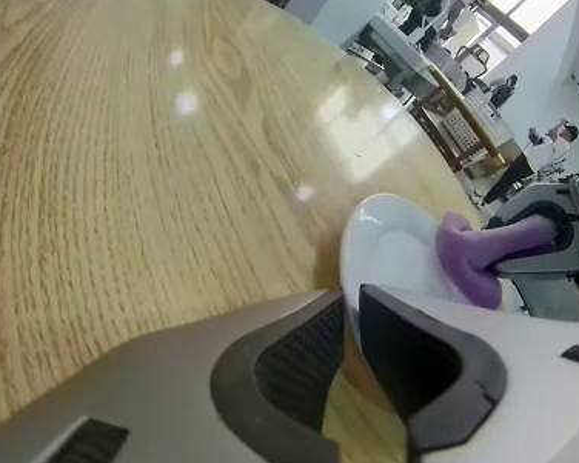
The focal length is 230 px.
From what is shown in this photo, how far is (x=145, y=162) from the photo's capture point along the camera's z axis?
4.13 inches

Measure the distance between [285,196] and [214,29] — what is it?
18.3 centimetres

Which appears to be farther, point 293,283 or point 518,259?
point 518,259

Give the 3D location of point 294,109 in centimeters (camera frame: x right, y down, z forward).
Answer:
(0.1, -10.1, 18.0)

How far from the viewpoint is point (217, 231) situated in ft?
0.36

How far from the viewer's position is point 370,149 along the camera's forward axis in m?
0.21

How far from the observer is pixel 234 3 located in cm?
21.5

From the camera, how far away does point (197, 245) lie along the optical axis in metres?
0.10

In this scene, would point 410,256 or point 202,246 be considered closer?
point 202,246

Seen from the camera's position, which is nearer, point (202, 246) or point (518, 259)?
point (202, 246)

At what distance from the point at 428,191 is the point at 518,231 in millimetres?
118

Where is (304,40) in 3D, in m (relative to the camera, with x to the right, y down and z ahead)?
(0.006, -0.273, 0.267)

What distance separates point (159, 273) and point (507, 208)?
268 millimetres

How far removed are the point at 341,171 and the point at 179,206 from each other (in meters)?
0.12

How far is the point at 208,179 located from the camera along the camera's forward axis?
0.12 m

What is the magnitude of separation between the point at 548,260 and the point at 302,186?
21.9cm

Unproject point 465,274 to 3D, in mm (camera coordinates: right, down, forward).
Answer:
(141, 44, 161)

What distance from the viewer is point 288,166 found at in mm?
149

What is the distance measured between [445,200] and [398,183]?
10.6 centimetres

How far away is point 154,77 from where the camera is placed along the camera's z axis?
0.400 ft

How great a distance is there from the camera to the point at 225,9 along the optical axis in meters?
0.20
